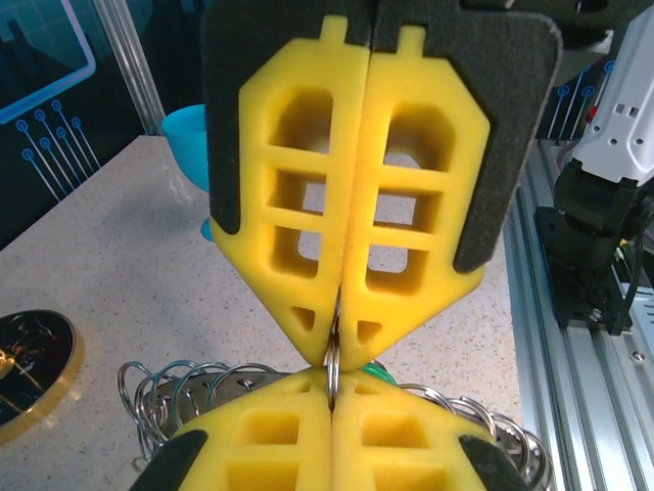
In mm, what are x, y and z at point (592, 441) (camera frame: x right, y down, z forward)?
(224, 166, 332)

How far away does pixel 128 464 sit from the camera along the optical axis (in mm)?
346

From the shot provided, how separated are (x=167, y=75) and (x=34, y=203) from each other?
1.164 ft

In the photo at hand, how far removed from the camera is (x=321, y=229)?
7.1 centimetres

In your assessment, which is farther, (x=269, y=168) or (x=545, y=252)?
(x=545, y=252)

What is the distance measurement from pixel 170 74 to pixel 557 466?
0.870 metres

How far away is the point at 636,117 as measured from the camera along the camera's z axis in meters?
0.323

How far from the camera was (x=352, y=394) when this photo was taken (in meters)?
0.077

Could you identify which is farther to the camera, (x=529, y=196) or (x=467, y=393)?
(x=529, y=196)

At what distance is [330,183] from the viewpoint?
0.067 m

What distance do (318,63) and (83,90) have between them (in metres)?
0.810

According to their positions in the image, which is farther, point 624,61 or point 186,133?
point 186,133

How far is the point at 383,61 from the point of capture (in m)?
0.059

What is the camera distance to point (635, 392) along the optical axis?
359 mm

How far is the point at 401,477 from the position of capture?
0.195ft

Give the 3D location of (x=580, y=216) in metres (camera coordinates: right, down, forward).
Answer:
(0.260, -0.029, 0.403)

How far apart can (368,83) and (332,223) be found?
0.024 metres
